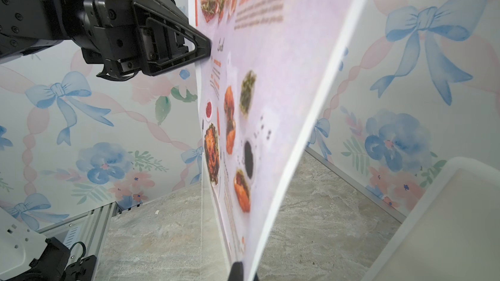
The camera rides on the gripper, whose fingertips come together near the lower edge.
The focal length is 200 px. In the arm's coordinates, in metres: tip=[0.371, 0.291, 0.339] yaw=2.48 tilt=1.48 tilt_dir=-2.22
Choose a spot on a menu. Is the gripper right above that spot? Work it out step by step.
Menu: at (278, 27)
Going straight down, the gripper lands at: (251, 273)
Offset right in the picture ~ 0.023 m
Offset up in the picture ~ 0.023 m
Picture right, in the arm's axes = (cos(yaw), sin(yaw)) = (cos(2.48), sin(2.48)) = (-0.789, 0.614)
Picture up, in the arm's axes = (-sin(yaw), cos(yaw)) = (-0.614, -0.789)
Move = offset right * picture right + offset up * picture up = 0.023 * (-0.789, 0.614) + 0.023 * (-0.614, -0.789) = (-0.032, -0.004) m
Goal = tip + move = (0.371, 0.291) + (-0.032, -0.004) = (0.339, 0.287) m
Distance to move = sqrt((-0.032)**2 + (-0.004)**2) = 0.032 m
Lined up (within 0.02 m)? 0.032 >= 0.02, so no
